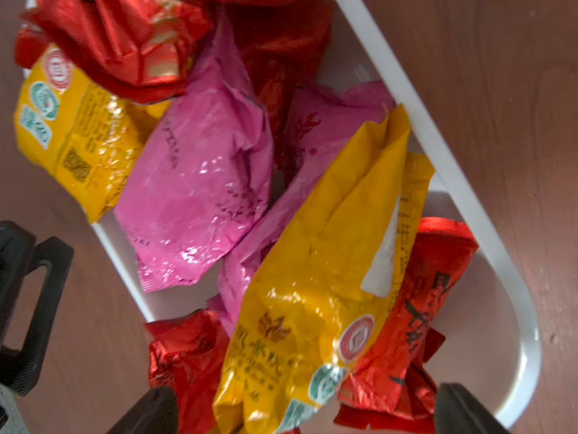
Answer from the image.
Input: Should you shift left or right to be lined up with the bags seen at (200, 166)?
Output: left
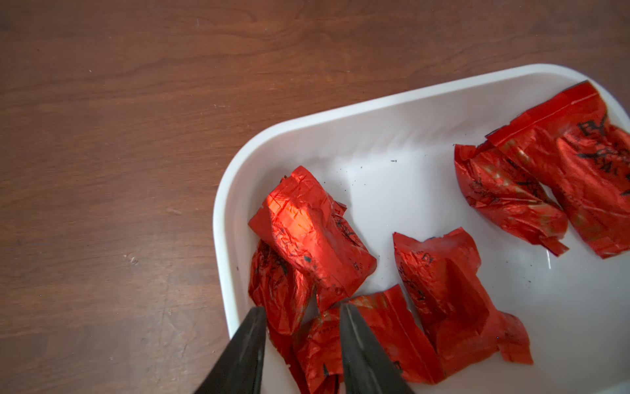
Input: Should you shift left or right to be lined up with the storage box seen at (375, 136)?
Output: right
